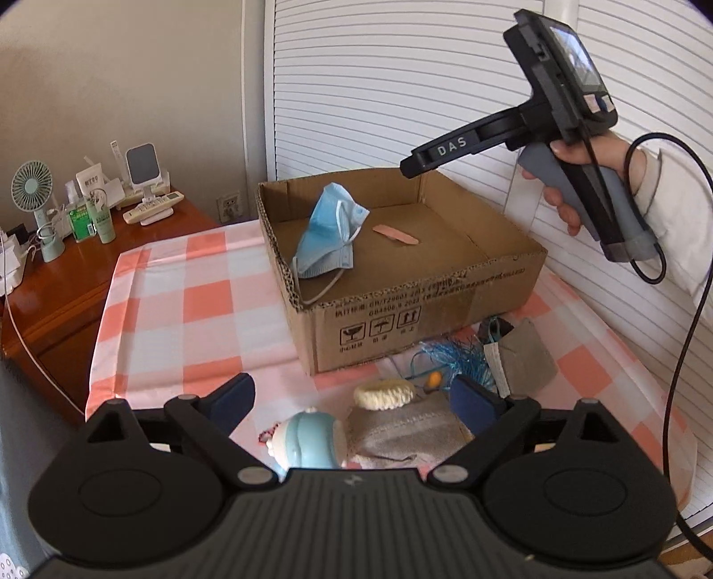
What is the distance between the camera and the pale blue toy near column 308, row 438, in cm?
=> roughly 19cm
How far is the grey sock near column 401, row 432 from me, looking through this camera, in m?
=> roughly 0.21m
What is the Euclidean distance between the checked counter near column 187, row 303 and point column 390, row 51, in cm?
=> roughly 58cm
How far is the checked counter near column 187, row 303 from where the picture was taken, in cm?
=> roughly 33cm
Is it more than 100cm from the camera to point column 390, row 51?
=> no
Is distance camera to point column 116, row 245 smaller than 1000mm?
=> yes
